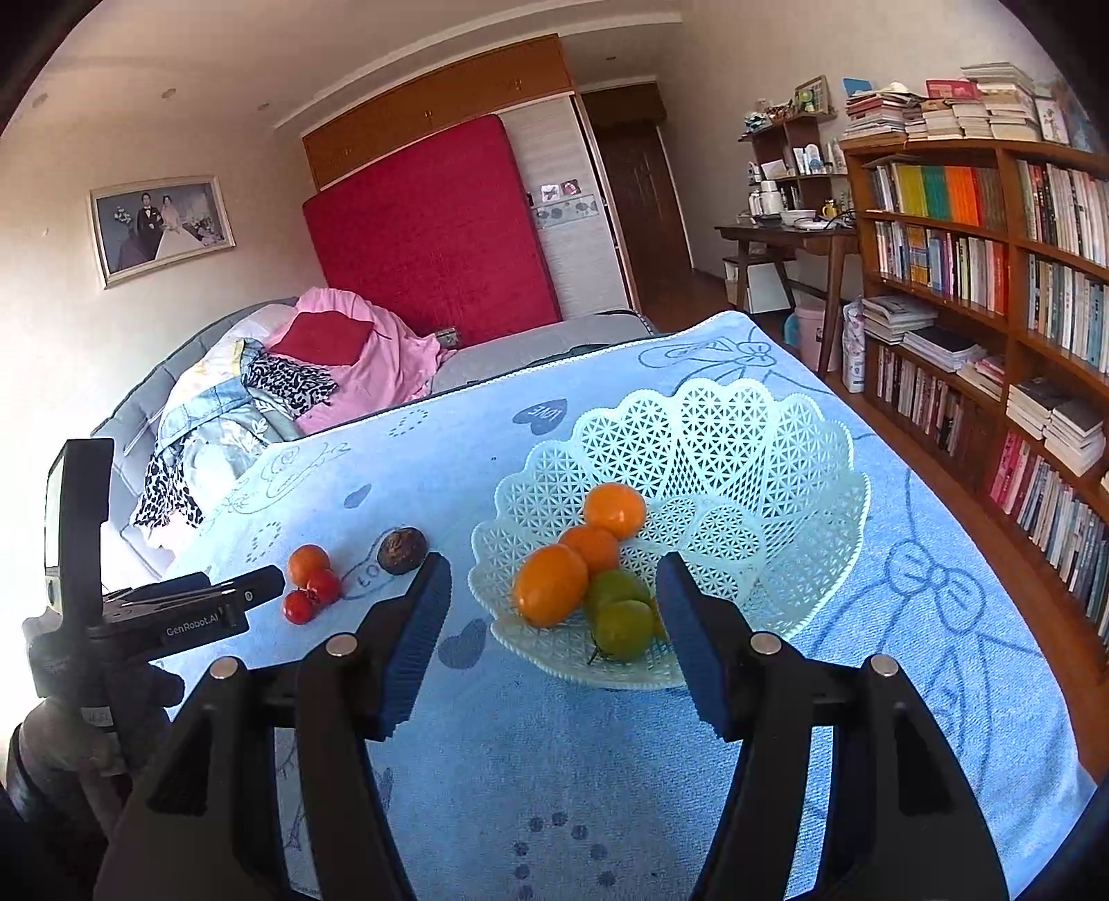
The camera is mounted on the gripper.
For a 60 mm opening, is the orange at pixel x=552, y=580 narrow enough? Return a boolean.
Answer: true
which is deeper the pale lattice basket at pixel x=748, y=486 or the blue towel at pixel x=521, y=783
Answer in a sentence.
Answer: It's the pale lattice basket.
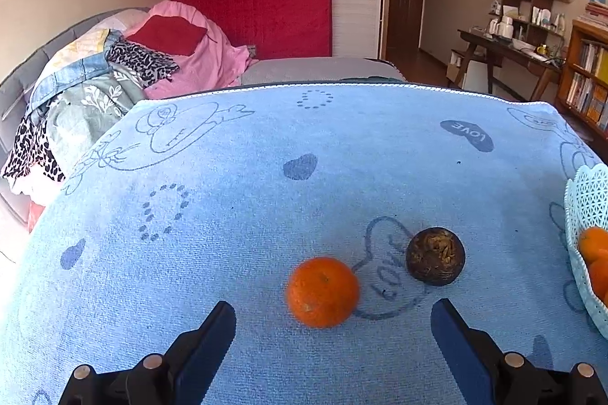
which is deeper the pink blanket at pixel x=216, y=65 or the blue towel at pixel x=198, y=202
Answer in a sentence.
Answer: It's the pink blanket.
